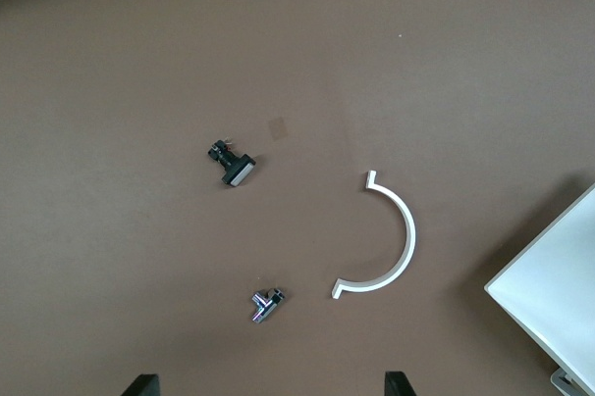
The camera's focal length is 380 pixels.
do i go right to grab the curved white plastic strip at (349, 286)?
yes
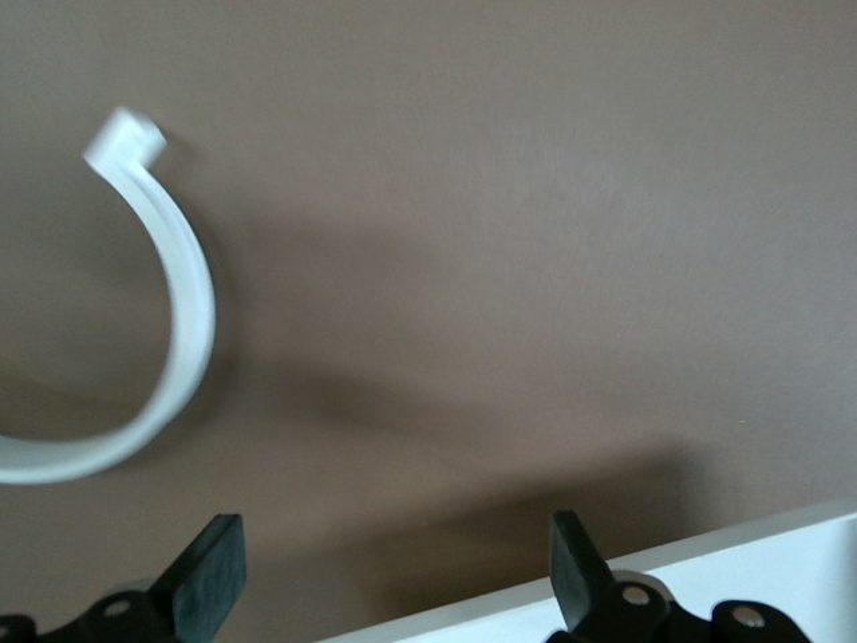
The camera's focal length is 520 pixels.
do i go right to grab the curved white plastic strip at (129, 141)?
no
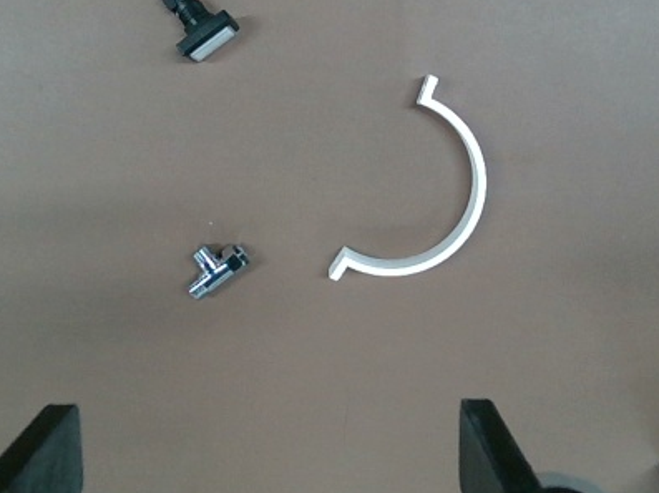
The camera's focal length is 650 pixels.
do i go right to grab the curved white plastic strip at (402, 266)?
yes
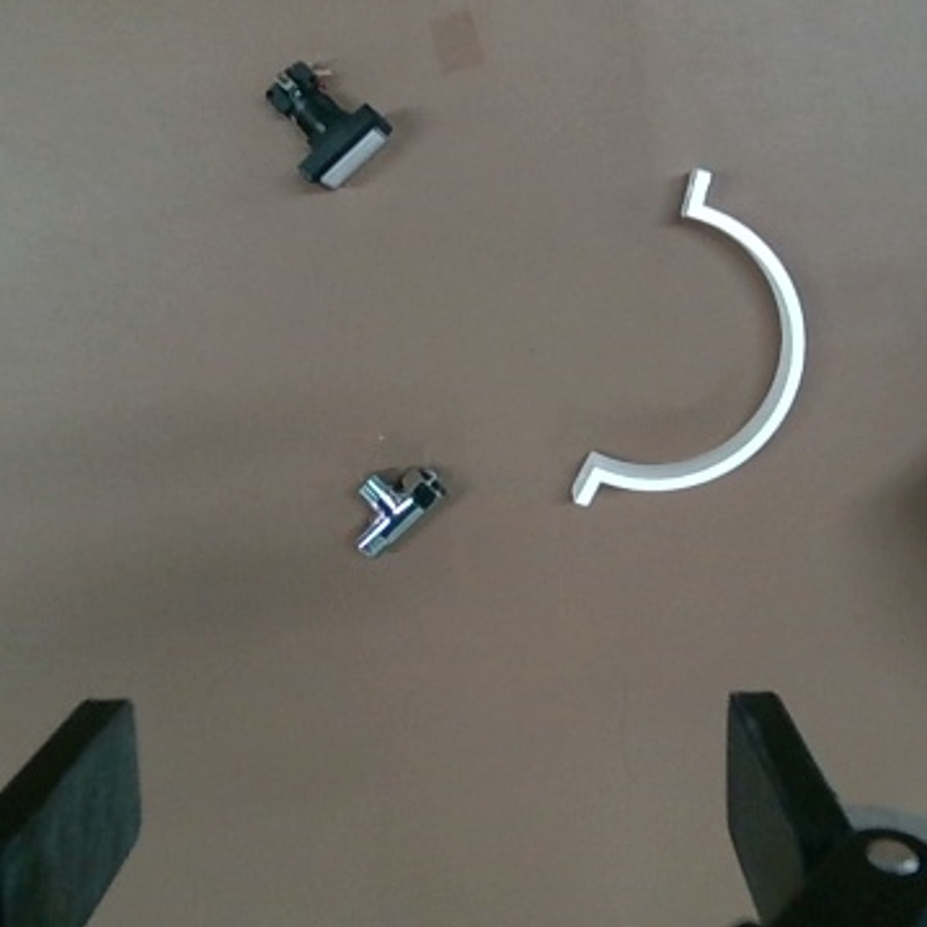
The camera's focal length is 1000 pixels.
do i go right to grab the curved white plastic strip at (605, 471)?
yes
